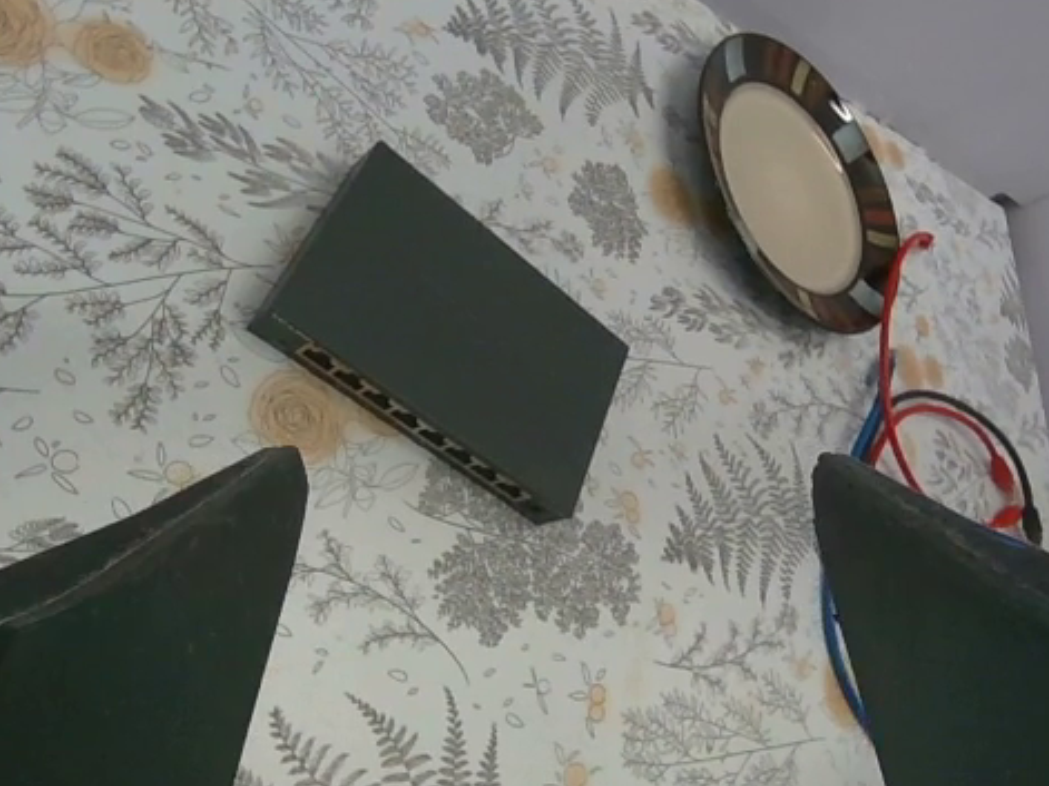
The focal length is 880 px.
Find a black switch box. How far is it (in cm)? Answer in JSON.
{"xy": [406, 303], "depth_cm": 36.5}
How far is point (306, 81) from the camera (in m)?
0.393
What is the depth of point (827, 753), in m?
0.493
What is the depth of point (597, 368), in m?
0.424
